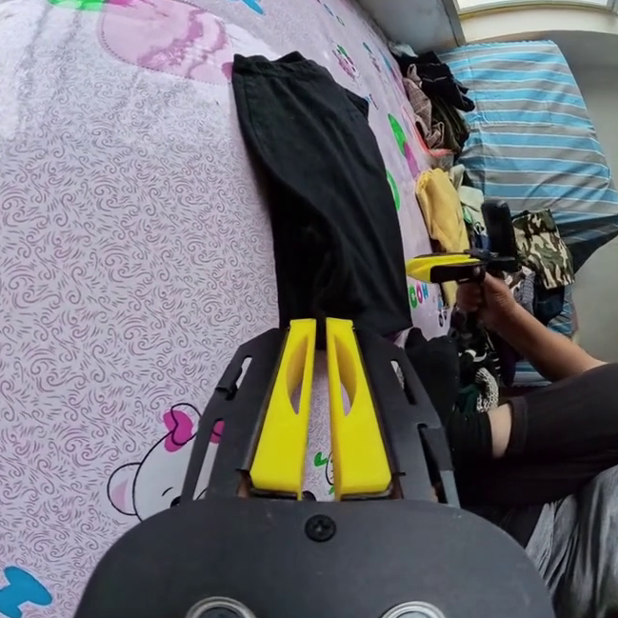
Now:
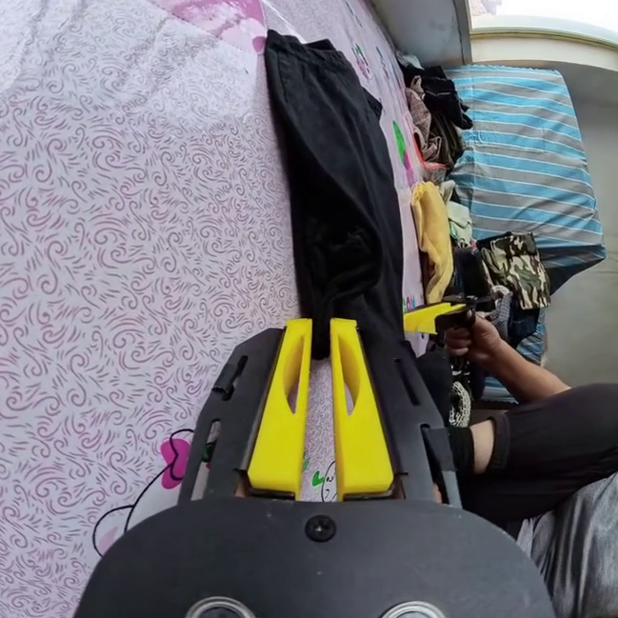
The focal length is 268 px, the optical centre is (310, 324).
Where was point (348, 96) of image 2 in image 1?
[324, 101]
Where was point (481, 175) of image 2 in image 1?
[491, 156]
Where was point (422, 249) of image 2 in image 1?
[432, 237]
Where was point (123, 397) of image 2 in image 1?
[132, 376]
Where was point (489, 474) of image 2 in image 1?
[508, 459]
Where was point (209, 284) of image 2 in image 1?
[197, 287]
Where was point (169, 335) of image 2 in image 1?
[167, 329]
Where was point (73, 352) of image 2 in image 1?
[95, 344]
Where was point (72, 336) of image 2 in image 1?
[94, 332]
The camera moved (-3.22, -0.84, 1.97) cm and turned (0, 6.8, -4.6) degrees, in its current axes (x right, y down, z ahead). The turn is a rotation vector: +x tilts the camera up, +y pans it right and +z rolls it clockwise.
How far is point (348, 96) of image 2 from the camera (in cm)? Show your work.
Match in image 1: (324, 101)
Lens distortion: too large to triangulate
Depth ~ 21.5 cm
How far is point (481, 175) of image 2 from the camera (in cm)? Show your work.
Match in image 1: (491, 156)
Lens distortion: too large to triangulate
Depth ~ 101.9 cm
